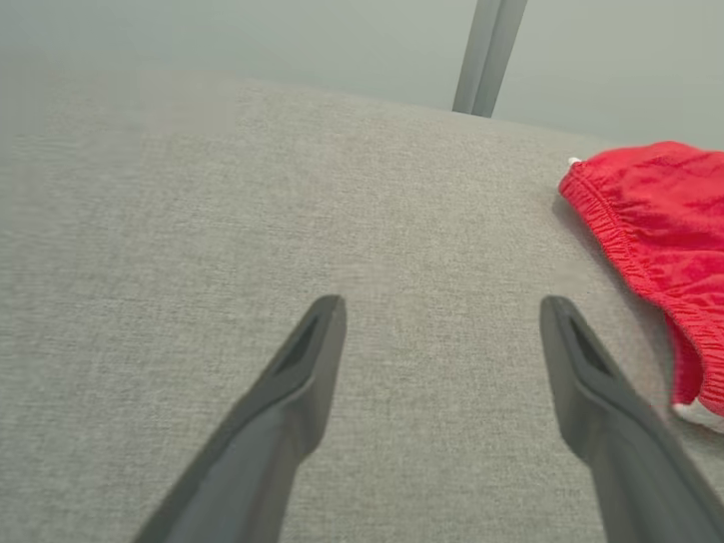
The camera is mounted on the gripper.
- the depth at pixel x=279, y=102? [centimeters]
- Estimated at 39.1 centimeters.
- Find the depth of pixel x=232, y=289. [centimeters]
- It's about 22.6 centimeters away.
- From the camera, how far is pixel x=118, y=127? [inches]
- Looks like 12.7 inches.
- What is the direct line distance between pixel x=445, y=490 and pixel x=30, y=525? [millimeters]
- About 132 millimeters apart.
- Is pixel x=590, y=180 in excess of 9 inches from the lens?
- yes
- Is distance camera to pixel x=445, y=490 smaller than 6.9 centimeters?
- no
